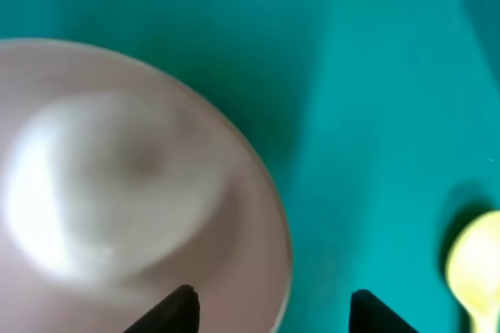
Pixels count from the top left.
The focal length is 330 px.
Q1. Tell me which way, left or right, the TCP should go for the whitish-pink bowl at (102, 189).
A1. left

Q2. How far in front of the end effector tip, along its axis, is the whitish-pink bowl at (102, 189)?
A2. ~4.3 centimeters

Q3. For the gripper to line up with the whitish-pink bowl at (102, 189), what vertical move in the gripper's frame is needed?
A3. up by 1.5 centimeters

